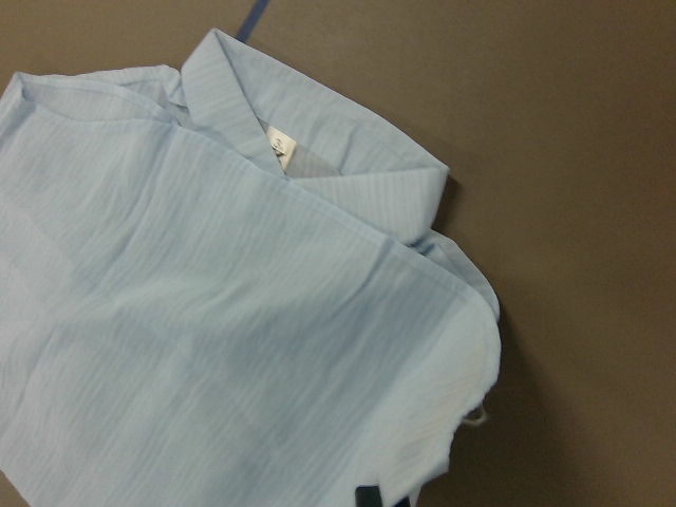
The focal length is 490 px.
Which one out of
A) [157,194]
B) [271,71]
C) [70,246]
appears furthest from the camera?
[70,246]

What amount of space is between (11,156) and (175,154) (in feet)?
0.579

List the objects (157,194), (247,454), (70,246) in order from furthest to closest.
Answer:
(70,246), (157,194), (247,454)

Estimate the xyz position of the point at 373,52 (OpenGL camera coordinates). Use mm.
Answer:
(22, 129, -316)

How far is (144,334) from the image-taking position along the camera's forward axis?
340 mm

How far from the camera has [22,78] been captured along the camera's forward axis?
16.61 inches

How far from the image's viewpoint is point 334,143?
318 mm

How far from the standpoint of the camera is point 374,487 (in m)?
0.161

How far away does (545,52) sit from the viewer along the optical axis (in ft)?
0.918

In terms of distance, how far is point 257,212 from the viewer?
328 millimetres

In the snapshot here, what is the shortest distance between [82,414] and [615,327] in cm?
35.1

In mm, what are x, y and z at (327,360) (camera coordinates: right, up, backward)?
(-7, -67, -301)

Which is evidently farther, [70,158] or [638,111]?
[70,158]

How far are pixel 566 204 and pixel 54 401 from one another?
0.376 m

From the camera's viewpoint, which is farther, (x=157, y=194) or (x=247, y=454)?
(x=157, y=194)

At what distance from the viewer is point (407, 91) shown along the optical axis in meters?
0.307

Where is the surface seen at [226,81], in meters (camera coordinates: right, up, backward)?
(-0.079, 0.119, -0.342)

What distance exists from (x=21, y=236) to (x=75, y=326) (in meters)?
0.107

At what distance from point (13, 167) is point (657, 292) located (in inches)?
19.09

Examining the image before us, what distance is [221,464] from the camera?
309 mm

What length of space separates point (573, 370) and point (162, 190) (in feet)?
0.963

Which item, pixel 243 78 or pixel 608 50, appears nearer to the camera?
pixel 608 50

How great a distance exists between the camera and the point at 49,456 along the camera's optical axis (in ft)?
1.173
